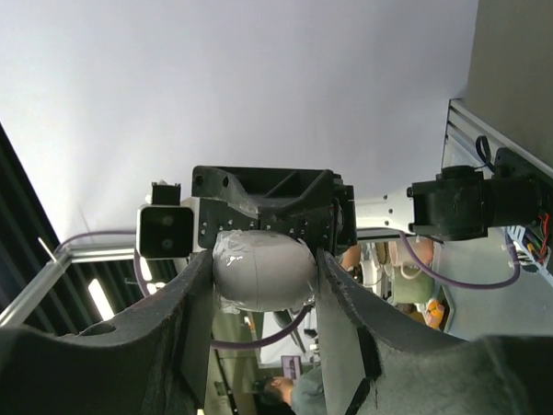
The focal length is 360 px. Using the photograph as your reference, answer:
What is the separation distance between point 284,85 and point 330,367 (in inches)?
25.08

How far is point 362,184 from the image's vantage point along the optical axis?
2.596ft

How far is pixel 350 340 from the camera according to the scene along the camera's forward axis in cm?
8.8

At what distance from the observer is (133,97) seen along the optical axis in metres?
0.707

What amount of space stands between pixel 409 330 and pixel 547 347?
4.0 cm

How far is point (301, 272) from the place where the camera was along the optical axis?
137 millimetres

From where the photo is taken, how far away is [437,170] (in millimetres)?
768

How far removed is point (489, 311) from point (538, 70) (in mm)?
385

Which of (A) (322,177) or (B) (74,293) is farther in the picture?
(B) (74,293)

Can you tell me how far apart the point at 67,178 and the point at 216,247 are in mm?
806

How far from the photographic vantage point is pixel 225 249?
0.139 meters

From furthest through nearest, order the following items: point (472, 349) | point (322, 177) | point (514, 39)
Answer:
point (514, 39), point (322, 177), point (472, 349)

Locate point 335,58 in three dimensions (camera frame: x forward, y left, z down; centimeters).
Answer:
(65.5, -10.8, -27.2)

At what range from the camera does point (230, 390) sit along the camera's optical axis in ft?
15.446

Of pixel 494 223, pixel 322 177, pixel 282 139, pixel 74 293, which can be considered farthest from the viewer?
pixel 74 293

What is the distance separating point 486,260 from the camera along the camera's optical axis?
602 millimetres

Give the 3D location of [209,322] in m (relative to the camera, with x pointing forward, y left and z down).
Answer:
(0.124, 0.023, 0.040)

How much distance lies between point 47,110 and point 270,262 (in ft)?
2.570

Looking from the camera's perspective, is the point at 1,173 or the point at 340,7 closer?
the point at 340,7

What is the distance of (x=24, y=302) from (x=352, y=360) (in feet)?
2.855

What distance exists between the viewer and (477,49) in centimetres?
57.4

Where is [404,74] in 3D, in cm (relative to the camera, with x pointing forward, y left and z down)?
(66.3, -23.7, -24.7)

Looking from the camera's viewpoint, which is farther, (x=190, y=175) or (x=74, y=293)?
(x=74, y=293)
